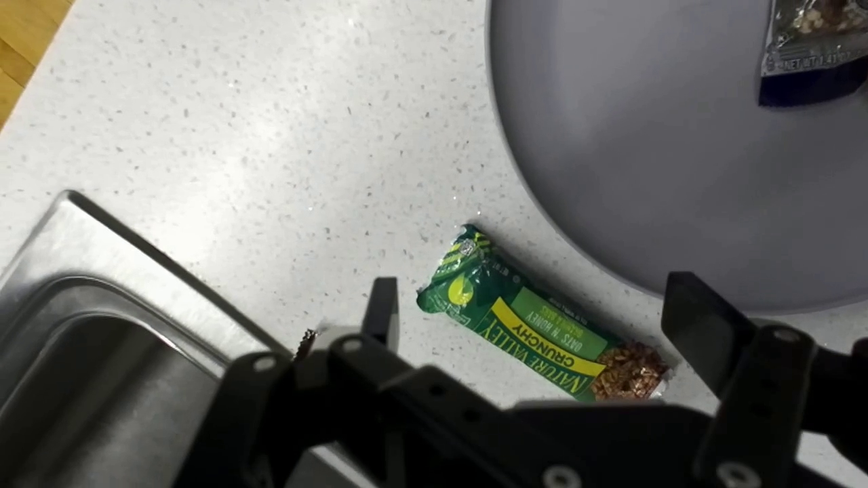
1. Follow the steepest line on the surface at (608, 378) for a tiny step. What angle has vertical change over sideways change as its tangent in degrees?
9
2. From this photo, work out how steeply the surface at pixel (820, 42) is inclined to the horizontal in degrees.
28
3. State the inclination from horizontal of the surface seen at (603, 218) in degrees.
20
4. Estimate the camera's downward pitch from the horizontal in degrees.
72
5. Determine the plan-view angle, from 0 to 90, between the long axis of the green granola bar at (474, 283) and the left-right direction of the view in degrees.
33
